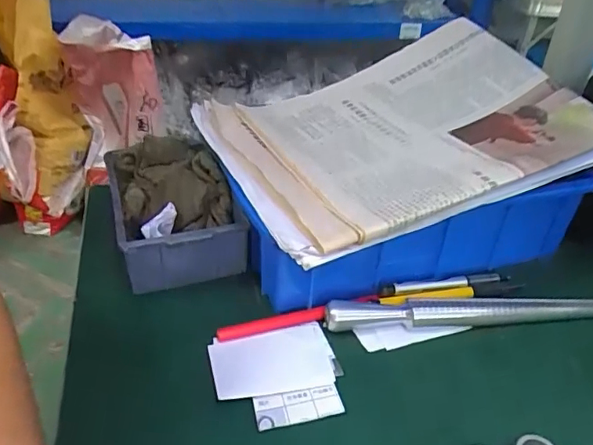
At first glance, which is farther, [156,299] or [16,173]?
[16,173]

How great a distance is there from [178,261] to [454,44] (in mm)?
314

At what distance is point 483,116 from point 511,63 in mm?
65

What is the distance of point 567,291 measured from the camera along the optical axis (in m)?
0.396

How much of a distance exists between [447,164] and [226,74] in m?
2.243

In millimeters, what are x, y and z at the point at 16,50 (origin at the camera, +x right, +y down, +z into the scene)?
(-868, -534, 1589)

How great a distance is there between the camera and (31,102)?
1.630 metres

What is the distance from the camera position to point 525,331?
375mm

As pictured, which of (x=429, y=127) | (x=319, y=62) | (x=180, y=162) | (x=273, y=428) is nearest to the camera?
(x=273, y=428)

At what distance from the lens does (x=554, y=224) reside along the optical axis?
41.5cm

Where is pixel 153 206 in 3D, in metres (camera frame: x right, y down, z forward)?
(-0.119, -0.013, 0.425)

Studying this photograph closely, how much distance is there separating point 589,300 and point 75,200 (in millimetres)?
1762

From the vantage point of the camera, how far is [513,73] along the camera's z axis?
0.431 meters

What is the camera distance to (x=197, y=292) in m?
0.401

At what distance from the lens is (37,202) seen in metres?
1.514

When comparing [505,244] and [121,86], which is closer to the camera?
[505,244]

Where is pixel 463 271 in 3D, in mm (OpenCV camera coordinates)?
(139, 41, 415)

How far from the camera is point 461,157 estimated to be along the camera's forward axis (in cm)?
36.6

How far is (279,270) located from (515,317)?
182mm

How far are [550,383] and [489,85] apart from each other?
0.796ft

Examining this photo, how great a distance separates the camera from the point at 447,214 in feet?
1.084

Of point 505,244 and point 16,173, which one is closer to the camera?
point 505,244

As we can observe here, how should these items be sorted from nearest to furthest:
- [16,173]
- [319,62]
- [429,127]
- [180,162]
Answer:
[429,127] → [180,162] → [16,173] → [319,62]
